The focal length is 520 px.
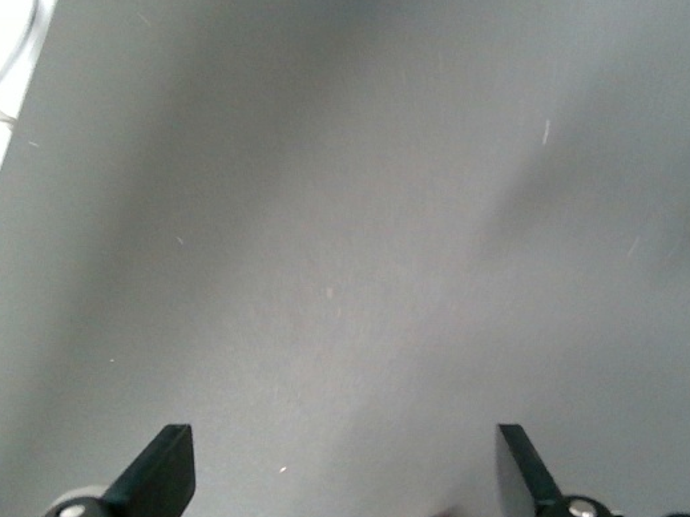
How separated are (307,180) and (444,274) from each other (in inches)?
3.80

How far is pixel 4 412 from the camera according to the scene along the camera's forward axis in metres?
0.44

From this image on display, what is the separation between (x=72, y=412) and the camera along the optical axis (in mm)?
412

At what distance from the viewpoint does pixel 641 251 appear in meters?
0.25

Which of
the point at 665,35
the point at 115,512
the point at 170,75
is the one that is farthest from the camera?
the point at 170,75

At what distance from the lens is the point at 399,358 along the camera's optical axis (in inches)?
11.89

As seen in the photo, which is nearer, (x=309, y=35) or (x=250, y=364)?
(x=309, y=35)

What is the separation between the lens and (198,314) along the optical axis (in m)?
0.35

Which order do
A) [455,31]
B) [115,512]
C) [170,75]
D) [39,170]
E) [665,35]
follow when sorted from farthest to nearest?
1. [39,170]
2. [170,75]
3. [455,31]
4. [665,35]
5. [115,512]

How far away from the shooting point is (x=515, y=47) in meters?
0.25

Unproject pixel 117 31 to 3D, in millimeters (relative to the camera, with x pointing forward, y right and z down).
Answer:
(335, -145, -146)

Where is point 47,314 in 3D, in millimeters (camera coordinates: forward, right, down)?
(403, -229, 43)

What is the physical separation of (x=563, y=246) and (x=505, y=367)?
0.241 feet

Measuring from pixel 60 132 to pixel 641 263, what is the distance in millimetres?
377

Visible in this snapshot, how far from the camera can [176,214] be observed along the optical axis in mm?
343

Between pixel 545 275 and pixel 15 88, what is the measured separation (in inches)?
15.35

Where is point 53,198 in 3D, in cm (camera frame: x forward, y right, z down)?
(38.0, -21.0, -4.3)

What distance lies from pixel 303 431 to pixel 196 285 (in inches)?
4.71

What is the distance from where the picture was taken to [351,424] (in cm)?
32.2

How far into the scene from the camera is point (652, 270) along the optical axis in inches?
9.67

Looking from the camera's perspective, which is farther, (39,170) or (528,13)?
(39,170)

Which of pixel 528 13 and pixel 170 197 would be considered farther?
pixel 170 197

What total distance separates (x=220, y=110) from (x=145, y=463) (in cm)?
23.7
